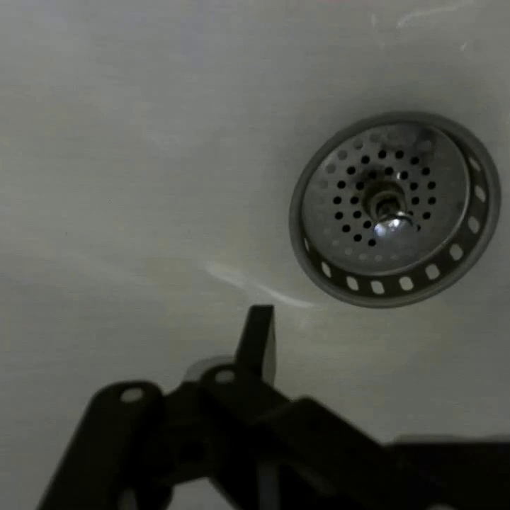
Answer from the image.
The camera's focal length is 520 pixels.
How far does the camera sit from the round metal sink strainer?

~21.9 centimetres.

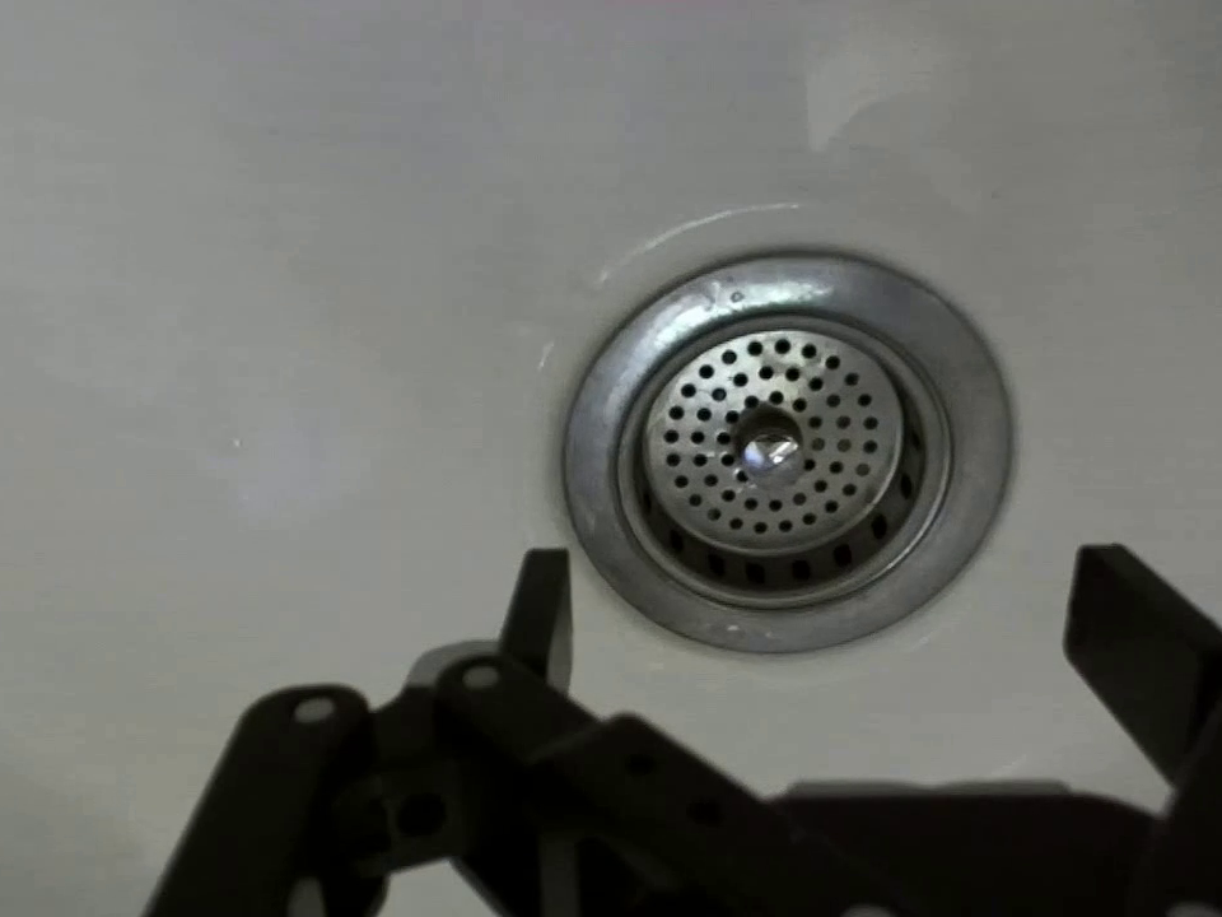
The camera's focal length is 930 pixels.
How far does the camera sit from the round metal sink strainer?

~23.4 centimetres.

